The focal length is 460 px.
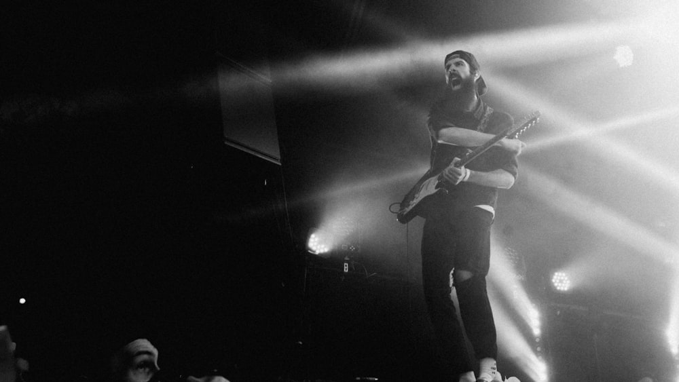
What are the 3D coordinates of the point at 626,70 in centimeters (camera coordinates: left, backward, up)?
(-364, -582, 153)

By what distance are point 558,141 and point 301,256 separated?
4.25 meters

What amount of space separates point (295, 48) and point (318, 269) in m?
2.67

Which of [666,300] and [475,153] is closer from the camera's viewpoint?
[475,153]

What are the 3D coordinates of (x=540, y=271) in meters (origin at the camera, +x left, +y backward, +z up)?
(-3.19, -7.27, -1.27)

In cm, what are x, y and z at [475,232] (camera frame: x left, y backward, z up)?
(-89, -301, -27)

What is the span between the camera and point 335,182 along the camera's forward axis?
5.98m

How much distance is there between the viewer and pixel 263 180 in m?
5.38

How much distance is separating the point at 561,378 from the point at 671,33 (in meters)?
4.73

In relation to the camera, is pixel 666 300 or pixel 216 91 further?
pixel 666 300

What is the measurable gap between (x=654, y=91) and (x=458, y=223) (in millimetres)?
4851

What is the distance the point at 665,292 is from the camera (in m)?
7.80

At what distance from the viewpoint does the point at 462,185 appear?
319cm

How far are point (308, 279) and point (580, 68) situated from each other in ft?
14.1

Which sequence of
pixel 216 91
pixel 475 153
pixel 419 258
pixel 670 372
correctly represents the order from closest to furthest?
pixel 475 153, pixel 216 91, pixel 419 258, pixel 670 372

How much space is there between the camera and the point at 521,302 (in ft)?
22.1

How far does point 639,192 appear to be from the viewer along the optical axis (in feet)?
24.5

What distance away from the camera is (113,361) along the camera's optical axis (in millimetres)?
2268

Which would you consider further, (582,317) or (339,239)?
(582,317)

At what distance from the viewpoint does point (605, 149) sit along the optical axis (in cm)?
701

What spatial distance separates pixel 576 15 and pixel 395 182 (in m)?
2.91

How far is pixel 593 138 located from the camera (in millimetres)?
6855

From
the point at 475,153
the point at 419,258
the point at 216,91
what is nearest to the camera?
the point at 475,153
